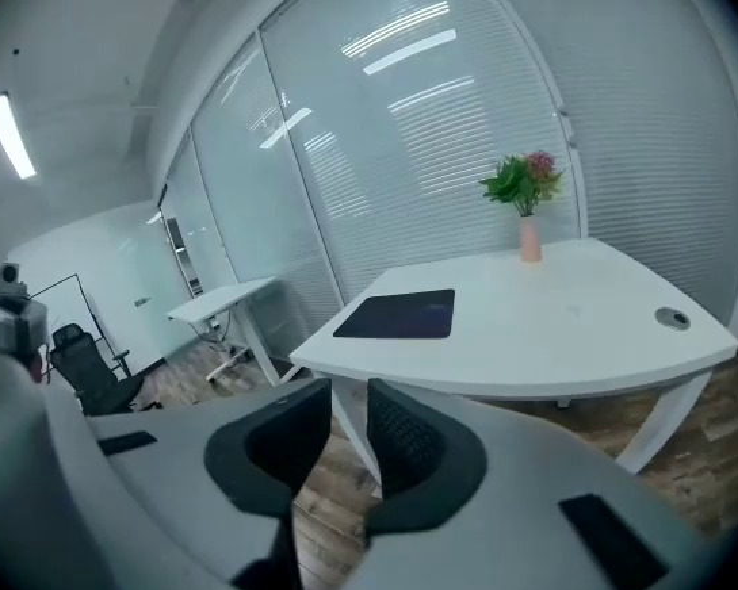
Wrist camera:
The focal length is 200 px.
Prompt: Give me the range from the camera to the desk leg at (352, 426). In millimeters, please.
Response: It's roughly 536mm from the lens.

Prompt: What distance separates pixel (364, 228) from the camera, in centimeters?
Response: It's 92.6cm away.

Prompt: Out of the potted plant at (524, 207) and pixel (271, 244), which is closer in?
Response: I'd say the potted plant at (524, 207).

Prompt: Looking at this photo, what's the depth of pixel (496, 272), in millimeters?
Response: 537mm, roughly.

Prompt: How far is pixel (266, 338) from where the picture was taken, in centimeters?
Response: It's roughly 186.0cm from the lens.

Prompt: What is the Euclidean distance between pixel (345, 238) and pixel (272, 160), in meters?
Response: It comes to 0.660m.

